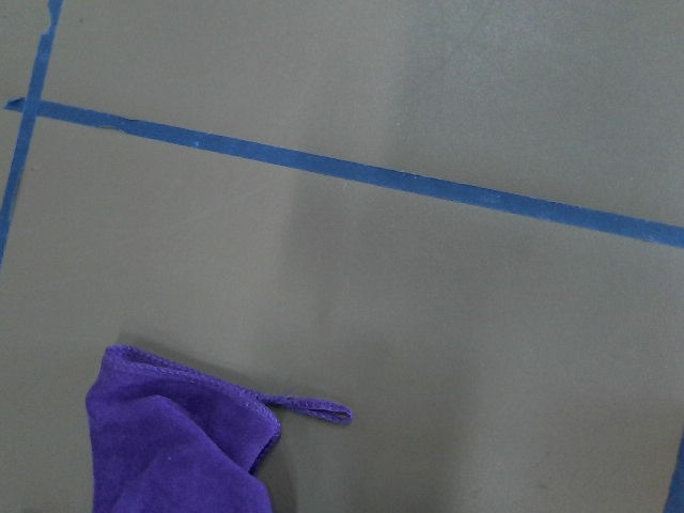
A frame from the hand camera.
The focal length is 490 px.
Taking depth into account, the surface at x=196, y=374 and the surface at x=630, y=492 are 23 cm apart.
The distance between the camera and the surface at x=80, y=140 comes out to 30 cm.
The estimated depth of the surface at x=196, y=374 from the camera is 28 cm.
